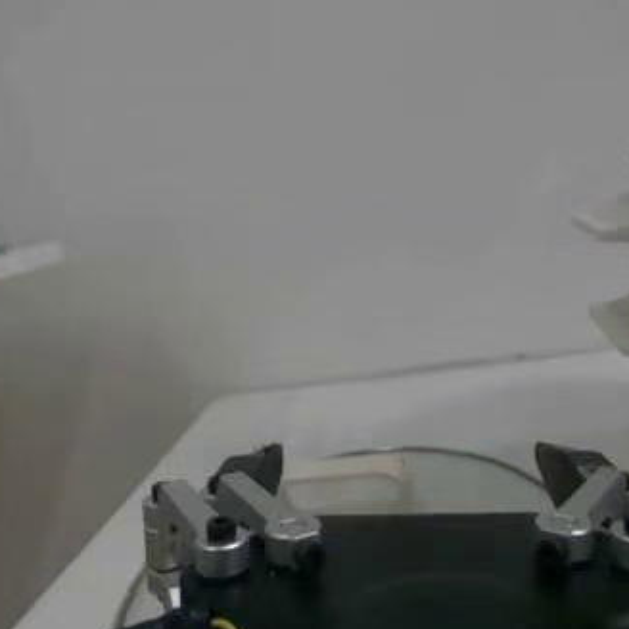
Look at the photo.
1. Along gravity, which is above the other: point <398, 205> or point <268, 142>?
Point <268, 142>
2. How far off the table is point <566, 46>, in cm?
About 31 cm
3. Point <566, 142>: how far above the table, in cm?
About 22 cm
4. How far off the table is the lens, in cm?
About 25 cm
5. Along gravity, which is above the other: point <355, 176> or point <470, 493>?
Point <355, 176>
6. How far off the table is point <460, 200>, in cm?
About 18 cm
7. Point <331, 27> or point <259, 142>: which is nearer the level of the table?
Point <259, 142>
